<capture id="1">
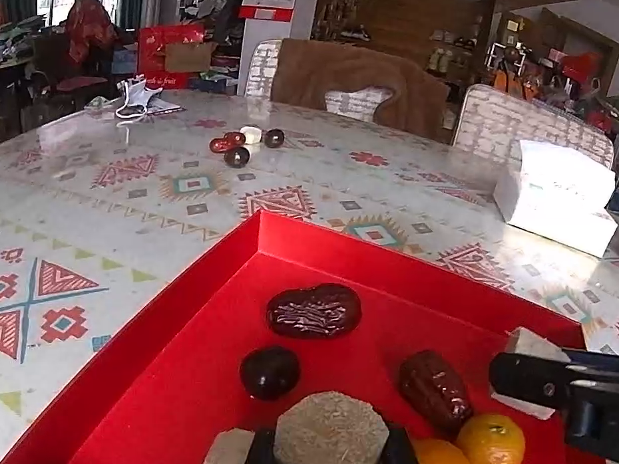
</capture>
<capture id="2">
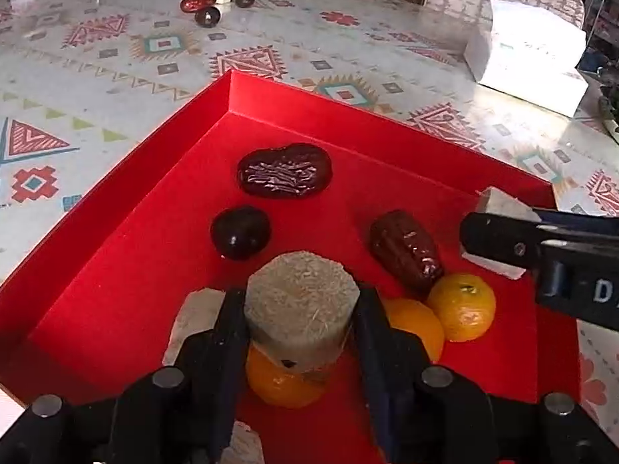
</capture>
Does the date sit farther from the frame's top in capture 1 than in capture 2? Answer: yes
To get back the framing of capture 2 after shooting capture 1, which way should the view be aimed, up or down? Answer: down
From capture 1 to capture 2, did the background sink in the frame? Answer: no
